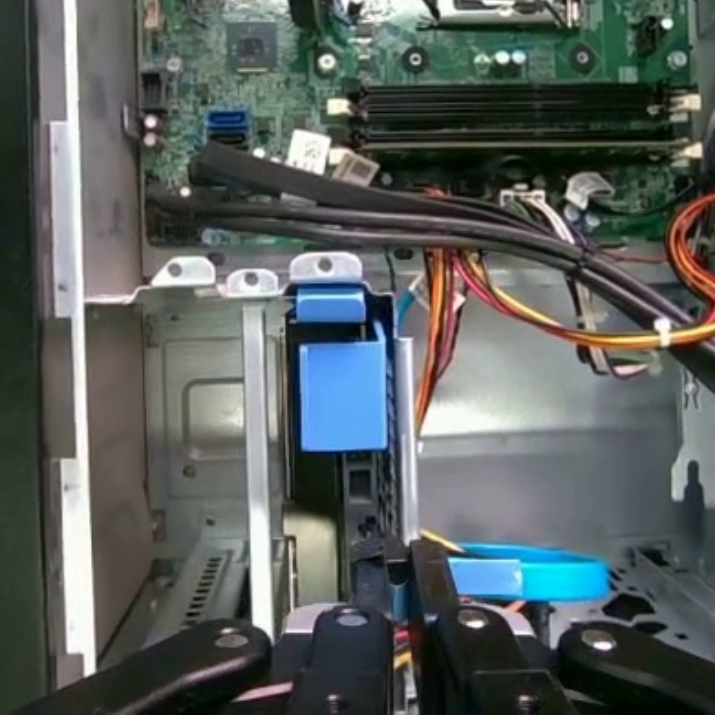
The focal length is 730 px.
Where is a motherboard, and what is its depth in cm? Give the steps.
Position in the image: (394, 11)
Edges: (139, 37), (688, 37)
Size in the image = 688 - 139 = 549 px
Actual size ≈ 24.4 cm
Distance from the camera = focal length × actual size / size in the image = 730 × 24.4 / 549 = 32.4 cm
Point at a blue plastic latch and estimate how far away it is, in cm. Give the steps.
Position in the image: (324, 304)
Edges: (295, 304), (364, 304)
Size in the image = 364 - 295 = 69 px
Actual size ≈ 1.6 cm
Distance from the camera = focal length × actual size / size in the image = 730 × 1.6 / 69 = 16.9 cm
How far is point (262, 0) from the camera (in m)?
0.315
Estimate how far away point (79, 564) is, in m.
0.163
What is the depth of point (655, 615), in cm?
28.0
